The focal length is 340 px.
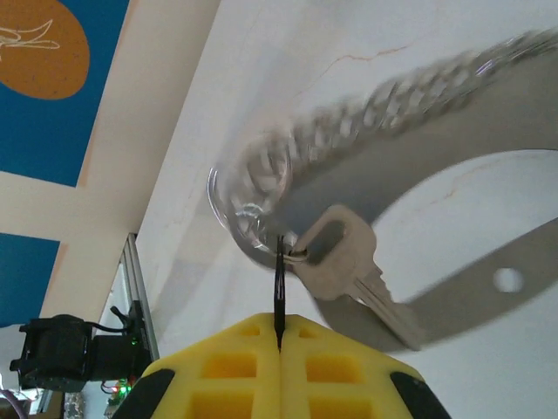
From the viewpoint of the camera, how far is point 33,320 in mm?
438

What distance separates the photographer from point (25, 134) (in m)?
0.599

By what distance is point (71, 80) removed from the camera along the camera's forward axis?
59.5cm

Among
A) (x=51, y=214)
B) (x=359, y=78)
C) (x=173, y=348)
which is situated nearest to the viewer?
(x=359, y=78)

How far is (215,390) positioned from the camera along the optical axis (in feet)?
0.192

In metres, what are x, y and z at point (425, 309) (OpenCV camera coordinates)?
(0.075, 0.051, 0.173)

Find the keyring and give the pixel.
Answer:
(249, 228)

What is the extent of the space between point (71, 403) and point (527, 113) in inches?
40.66

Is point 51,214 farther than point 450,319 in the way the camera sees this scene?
Yes

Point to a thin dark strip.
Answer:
(279, 280)

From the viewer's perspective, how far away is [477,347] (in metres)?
0.152

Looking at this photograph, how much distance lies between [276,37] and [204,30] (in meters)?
0.340

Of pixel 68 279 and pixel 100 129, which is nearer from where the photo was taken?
pixel 100 129

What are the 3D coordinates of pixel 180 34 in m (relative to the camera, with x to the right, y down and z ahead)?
(-0.182, -0.328, 0.637)

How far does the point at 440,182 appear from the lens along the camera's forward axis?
7.23 inches

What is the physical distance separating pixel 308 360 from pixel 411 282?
13.3 centimetres

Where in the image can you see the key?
(349, 272)

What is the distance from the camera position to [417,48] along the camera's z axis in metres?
0.216

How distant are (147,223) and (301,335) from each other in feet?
2.056

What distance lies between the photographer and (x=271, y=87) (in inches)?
14.33
